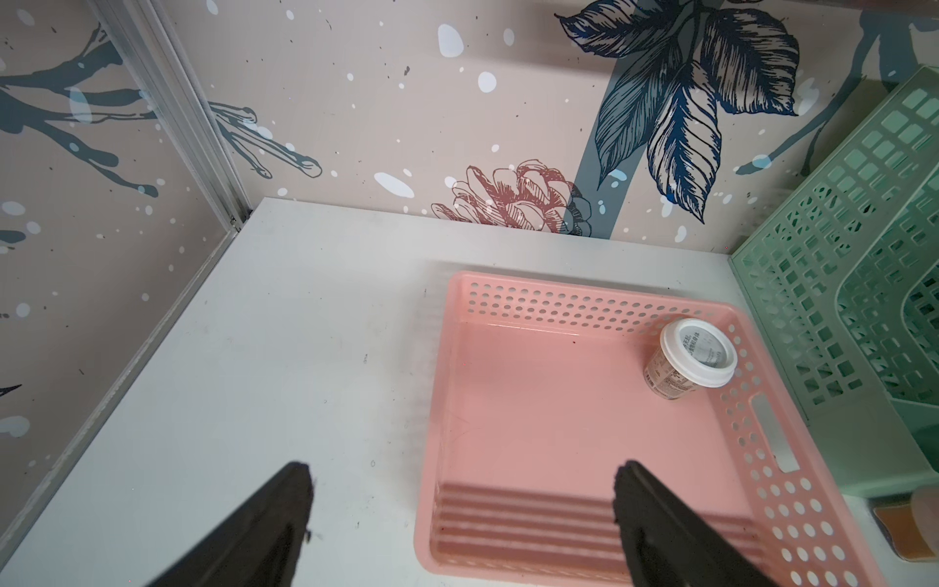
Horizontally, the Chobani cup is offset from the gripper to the right.
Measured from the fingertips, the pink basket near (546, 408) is 305 millimeters away.
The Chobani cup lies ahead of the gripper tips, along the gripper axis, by 203 millimeters.
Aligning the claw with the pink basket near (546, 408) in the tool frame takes 93 millimeters to the right and 197 millimeters down.
